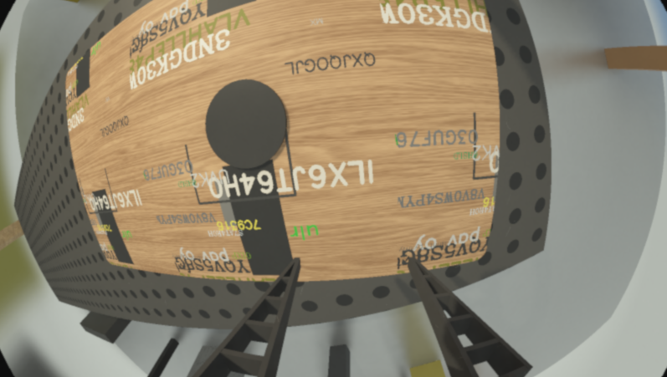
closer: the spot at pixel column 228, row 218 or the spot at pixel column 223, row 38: spot at pixel column 223, row 38
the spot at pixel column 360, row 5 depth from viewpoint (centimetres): 17.5
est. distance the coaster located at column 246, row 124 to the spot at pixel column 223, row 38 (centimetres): 9.9
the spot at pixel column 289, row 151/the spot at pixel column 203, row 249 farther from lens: spot at pixel column 203, row 249
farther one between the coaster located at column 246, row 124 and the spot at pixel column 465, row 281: spot at pixel column 465, row 281
